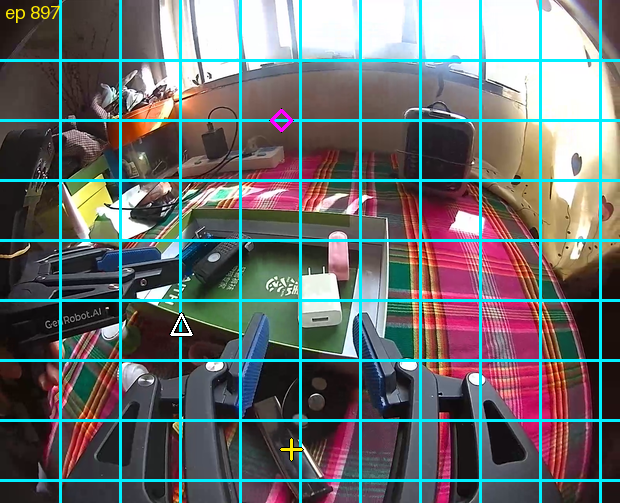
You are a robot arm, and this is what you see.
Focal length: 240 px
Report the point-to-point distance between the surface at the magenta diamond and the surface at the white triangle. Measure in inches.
20.1 inches

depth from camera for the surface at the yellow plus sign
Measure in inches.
4.4 inches

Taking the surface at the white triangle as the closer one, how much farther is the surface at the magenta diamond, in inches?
12.9 inches

